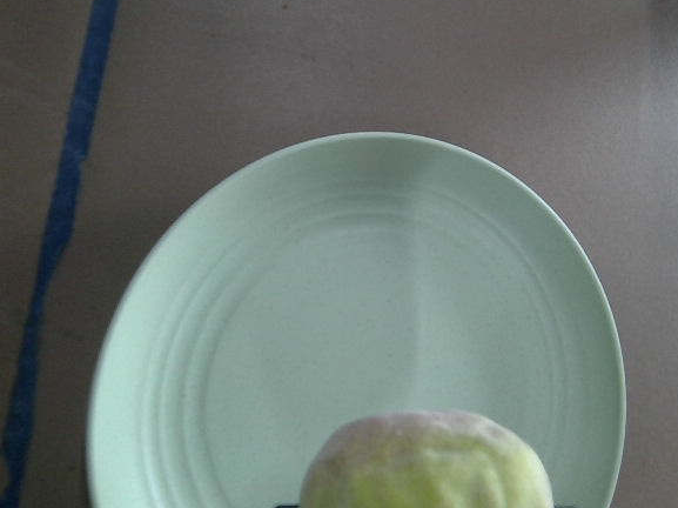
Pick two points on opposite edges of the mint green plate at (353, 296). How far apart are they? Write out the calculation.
Physical size: about 22.1 cm
Edges: (111, 325), (615, 325)
Size in pixels = 615 - 111 = 504 px
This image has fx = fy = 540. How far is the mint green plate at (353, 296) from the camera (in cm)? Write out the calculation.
Distance = focal length * physical size / size in pixels = 540 * 22.1 / 504 = 23.7 cm
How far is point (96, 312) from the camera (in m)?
0.222
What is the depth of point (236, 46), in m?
0.252
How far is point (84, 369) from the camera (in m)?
0.218
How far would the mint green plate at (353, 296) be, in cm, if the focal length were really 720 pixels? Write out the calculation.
Distance = focal length * physical size / size in pixels = 720 * 22.1 / 504 = 31.6 cm
